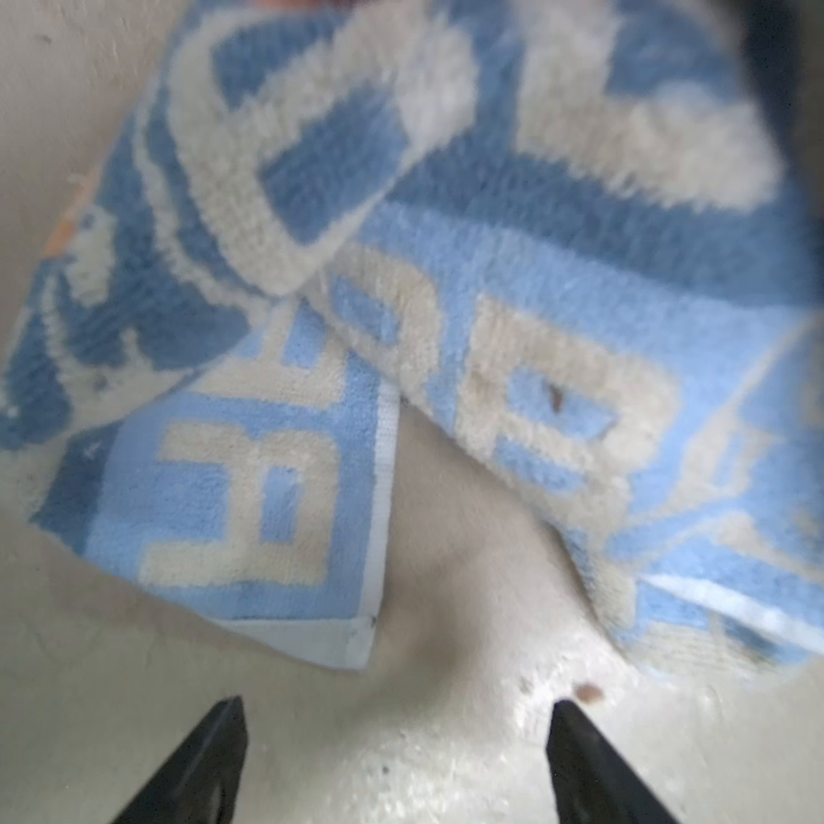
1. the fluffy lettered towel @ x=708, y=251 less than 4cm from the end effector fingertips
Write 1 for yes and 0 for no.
0
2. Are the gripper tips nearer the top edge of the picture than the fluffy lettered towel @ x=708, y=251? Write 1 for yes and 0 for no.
0
